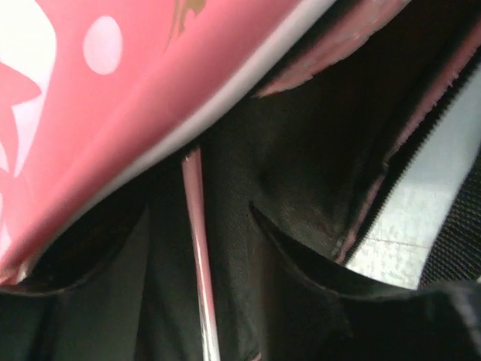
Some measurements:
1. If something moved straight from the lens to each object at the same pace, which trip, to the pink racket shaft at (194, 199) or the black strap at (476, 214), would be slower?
the pink racket shaft
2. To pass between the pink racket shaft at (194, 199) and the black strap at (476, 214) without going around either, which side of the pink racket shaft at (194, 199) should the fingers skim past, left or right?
right
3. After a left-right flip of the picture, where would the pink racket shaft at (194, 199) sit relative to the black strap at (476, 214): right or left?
right
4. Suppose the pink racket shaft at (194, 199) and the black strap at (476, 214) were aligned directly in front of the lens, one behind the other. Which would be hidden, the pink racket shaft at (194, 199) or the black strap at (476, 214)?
the pink racket shaft
